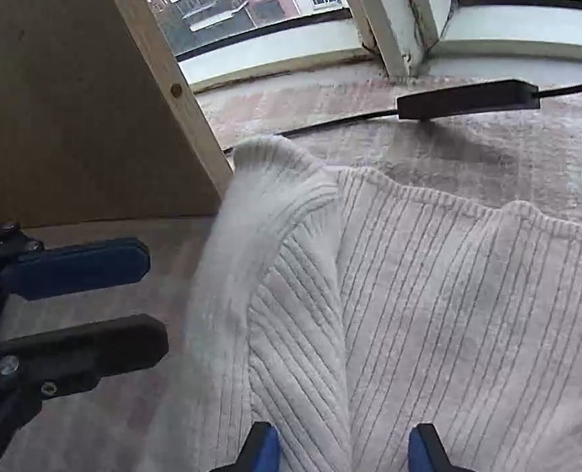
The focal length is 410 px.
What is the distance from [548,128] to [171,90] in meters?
0.192

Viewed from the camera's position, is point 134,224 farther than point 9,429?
Yes

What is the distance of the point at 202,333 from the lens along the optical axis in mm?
148

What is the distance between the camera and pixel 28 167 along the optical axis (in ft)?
0.941

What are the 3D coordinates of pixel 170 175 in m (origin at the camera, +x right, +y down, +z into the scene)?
(-0.065, -0.035, 0.217)

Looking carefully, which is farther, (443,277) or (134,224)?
(134,224)

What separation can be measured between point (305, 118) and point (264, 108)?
4.5cm

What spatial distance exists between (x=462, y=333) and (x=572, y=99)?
165 millimetres

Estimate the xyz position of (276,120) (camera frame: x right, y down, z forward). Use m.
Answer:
(-0.012, -0.083, 0.289)

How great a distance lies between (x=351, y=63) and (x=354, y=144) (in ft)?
0.264

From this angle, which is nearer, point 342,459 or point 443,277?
point 342,459

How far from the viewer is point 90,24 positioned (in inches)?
6.33

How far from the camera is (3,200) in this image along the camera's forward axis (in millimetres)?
371

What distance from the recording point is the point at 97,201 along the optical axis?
273mm

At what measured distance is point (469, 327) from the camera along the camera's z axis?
0.460 ft

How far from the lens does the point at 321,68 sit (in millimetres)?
291

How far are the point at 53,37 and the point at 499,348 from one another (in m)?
0.255

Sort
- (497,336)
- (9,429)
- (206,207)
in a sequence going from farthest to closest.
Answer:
(206,207) > (497,336) > (9,429)

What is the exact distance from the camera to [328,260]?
0.538 feet

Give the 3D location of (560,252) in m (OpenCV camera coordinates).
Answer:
(0.107, 0.002, 0.140)

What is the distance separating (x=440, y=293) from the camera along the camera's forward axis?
0.500 ft

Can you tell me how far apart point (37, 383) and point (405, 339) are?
13.0 cm

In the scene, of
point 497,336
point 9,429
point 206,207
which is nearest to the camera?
point 9,429
